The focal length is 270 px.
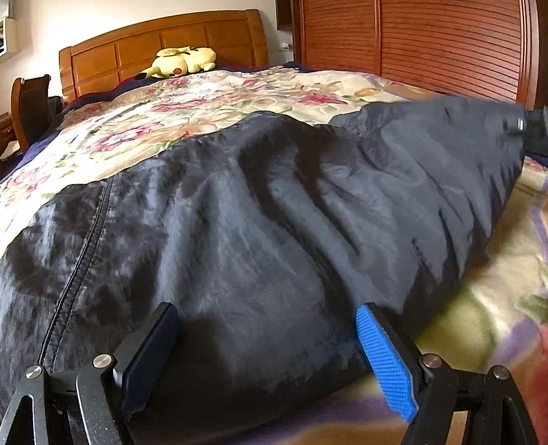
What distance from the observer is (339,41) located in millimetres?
1161

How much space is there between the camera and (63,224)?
0.544ft

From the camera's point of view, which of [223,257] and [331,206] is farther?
[331,206]

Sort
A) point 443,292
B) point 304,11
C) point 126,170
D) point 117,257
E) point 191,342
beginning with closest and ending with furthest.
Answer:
1. point 191,342
2. point 443,292
3. point 117,257
4. point 126,170
5. point 304,11

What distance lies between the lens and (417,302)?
0.376 ft

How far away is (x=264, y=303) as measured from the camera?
11.5 cm

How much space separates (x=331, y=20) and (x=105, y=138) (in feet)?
4.22

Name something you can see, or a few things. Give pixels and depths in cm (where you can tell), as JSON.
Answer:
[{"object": "dark garment", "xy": [230, 225], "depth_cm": 15.3}, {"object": "bed", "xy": [533, 277]}]

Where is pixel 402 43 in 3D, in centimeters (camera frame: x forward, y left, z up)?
(83.5, -52.8, 74.6)

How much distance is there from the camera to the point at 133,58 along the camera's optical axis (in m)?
1.31

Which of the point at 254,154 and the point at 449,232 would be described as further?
the point at 254,154

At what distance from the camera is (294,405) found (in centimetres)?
9.5

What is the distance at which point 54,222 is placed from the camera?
0.17 meters

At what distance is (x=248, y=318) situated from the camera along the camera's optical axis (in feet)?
0.36

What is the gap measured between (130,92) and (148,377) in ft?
4.97

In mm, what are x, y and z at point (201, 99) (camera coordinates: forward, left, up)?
(893, 263, 457)

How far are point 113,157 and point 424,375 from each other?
534mm

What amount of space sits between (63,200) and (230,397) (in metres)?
0.22
